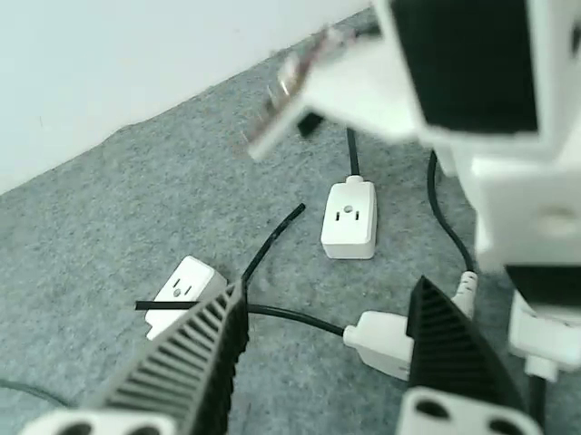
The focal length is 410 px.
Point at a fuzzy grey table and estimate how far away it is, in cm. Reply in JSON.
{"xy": [110, 208], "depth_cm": 37.3}
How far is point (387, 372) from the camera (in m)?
0.202
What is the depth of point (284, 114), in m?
0.128
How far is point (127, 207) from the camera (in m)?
0.365
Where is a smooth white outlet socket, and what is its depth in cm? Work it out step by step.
Position in the image: (349, 218)
Opposite edges: (324, 217), (376, 217)
Apparent size = 376 - 324 = 52 px
True size: about 3.1 cm
Distance from the camera = focal length * true size / apparent size = 410 * 3.1 / 52 = 24.4 cm
